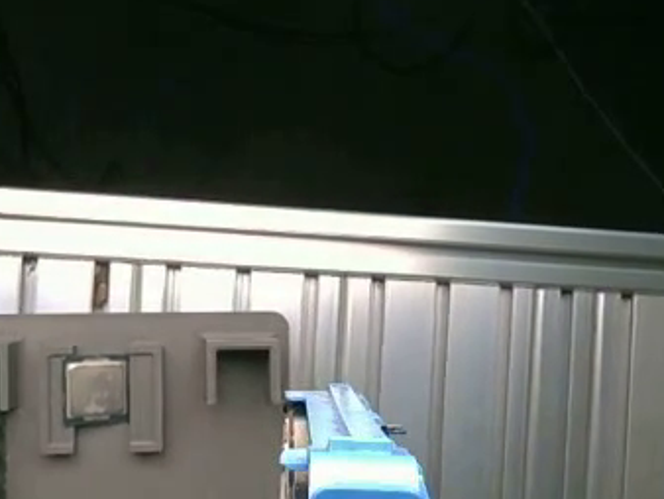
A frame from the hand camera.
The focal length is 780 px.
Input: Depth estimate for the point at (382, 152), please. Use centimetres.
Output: Somewhere near 133.6 cm.
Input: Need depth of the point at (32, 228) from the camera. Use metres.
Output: 0.430 m.
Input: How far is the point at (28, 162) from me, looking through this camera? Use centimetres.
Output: About 124.2 cm from the camera.
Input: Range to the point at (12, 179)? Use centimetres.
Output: The depth is 123.8 cm.
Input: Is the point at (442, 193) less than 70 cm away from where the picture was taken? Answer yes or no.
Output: No.
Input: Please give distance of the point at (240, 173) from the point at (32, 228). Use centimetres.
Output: ~87.3 cm
